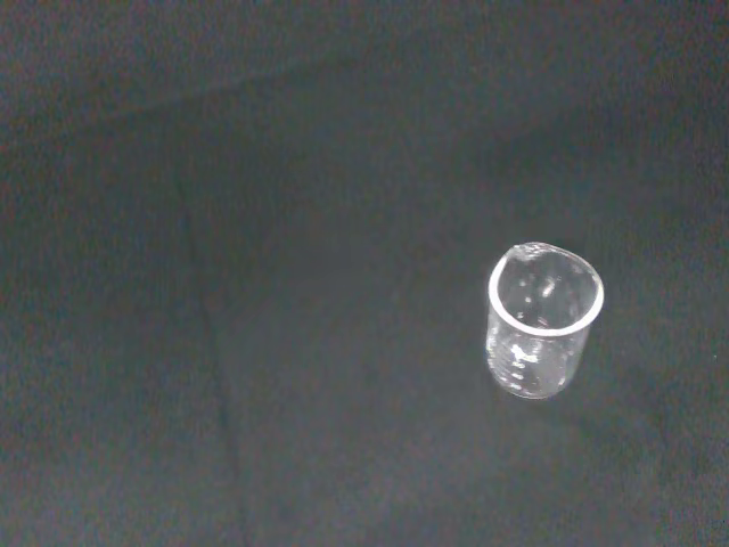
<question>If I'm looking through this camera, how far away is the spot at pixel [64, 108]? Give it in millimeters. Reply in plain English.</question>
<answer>592mm.</answer>
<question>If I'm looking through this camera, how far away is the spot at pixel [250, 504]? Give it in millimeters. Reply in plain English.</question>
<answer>380mm.</answer>
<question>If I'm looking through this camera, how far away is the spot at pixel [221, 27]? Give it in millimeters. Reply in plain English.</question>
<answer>615mm.</answer>
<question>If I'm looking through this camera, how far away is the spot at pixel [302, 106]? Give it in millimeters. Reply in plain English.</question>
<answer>566mm.</answer>
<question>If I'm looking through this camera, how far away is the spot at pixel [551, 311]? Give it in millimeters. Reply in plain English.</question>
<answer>393mm.</answer>
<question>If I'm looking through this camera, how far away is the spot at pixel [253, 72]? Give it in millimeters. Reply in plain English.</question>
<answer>597mm.</answer>
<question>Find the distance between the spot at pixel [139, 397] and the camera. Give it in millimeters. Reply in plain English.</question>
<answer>Around 426mm.</answer>
